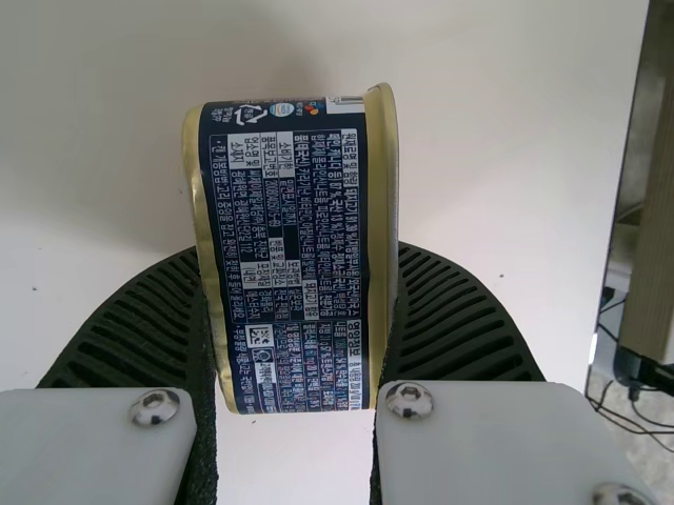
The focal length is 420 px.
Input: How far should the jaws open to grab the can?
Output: ~4.6 cm
